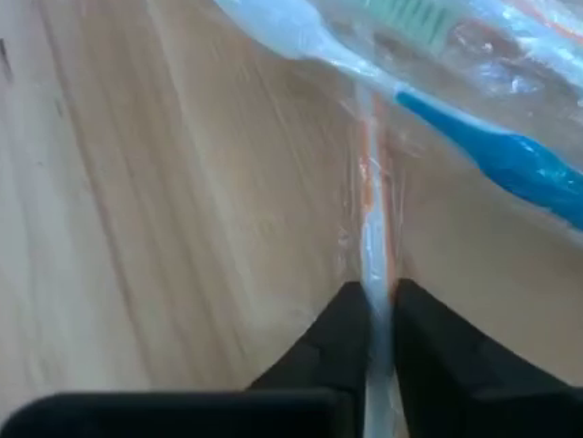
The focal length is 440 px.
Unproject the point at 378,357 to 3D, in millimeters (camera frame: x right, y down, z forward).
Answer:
(20, 32, 100)

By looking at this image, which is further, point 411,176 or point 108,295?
point 108,295

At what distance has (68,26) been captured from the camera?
14.6 cm

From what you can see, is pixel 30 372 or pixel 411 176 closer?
pixel 411 176

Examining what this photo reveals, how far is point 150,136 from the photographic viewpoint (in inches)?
5.20

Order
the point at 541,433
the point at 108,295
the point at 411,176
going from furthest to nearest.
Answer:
1. the point at 108,295
2. the point at 411,176
3. the point at 541,433

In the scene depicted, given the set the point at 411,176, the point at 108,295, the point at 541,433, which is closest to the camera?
the point at 541,433

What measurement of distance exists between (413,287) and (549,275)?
3.2 cm

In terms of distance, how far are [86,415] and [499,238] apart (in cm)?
9.0

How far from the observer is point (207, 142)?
0.13 metres

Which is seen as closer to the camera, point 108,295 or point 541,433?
point 541,433

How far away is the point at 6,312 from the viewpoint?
133mm

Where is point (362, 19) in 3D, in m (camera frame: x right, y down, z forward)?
(0.018, -0.051, 0.112)

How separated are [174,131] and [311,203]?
0.05 metres

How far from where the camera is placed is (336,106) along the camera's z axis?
114 mm

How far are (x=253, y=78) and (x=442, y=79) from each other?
0.05m

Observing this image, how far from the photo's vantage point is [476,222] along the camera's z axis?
10.0 cm

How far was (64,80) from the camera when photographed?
5.61 inches

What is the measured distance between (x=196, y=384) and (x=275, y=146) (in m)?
0.07

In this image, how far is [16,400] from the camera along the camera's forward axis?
0.13 metres

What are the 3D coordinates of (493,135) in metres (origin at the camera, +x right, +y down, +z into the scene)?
(0.046, -0.019, 0.096)

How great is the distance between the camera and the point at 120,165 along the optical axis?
13.3cm

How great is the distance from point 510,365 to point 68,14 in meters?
0.16
